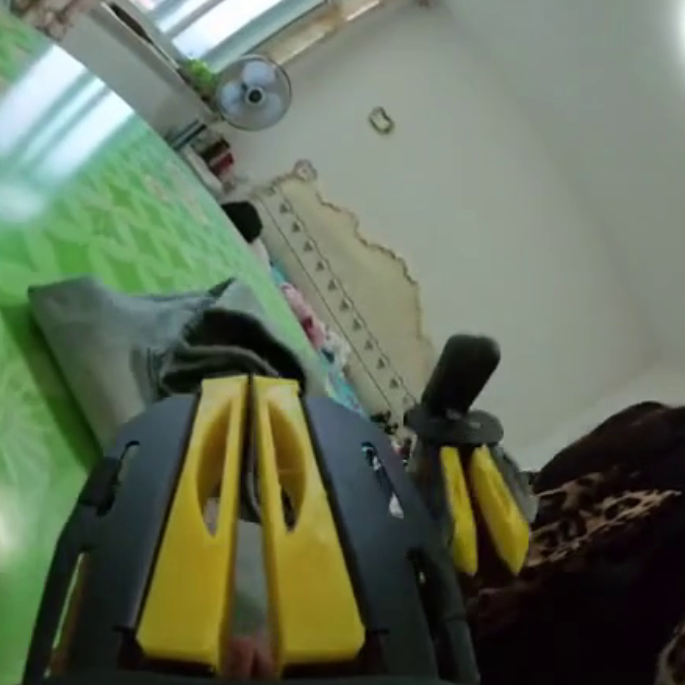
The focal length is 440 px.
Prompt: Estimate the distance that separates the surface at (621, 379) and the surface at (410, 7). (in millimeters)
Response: ~3547 millimeters

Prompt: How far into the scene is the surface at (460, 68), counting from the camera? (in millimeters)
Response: The camera is 3241 millimeters from the surface at (460, 68).

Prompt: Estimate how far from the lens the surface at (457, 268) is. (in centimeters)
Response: 347.5 centimeters from the camera.

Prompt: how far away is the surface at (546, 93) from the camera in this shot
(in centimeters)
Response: I'd say 318.9 centimeters.

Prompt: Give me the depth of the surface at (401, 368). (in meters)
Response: Looks like 3.553 meters.

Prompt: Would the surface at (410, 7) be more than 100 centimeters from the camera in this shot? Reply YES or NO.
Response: YES.

